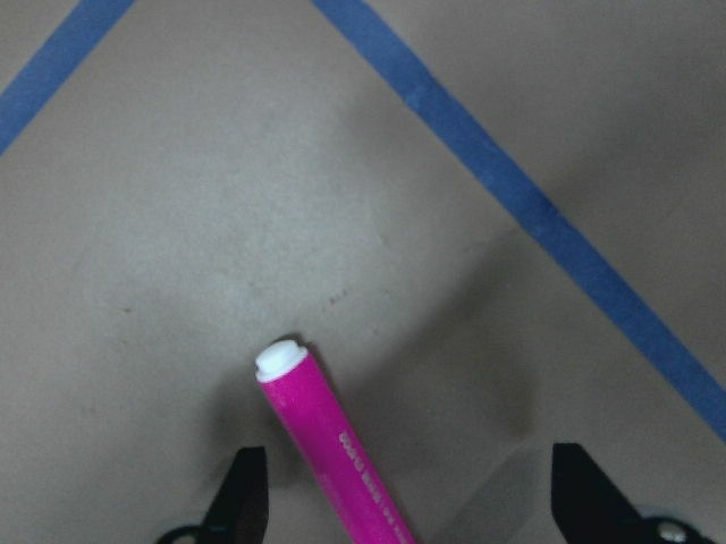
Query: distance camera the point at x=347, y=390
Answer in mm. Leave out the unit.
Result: 152
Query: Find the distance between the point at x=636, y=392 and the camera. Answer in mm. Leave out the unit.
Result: 152
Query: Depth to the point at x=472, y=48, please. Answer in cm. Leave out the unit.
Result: 13.5
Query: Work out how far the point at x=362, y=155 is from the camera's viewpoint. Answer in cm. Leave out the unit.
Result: 14.0
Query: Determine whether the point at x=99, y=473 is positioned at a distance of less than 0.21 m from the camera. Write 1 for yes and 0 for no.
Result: 1
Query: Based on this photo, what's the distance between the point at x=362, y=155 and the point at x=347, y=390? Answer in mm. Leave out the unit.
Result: 66
